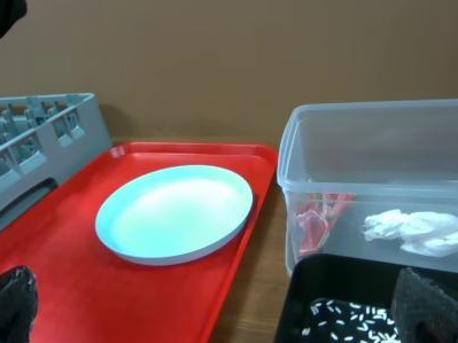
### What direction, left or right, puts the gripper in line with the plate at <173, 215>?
Left, judging by the image.

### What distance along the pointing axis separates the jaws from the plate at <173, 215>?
Around 12.1 inches to go.

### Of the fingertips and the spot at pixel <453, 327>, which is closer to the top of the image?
The fingertips are nearer the top of the image than the spot at pixel <453, 327>.

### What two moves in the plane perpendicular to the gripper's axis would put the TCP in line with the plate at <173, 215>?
Move 2.0 inches to the left and 7.5 inches down.

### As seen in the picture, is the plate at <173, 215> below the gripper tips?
No.

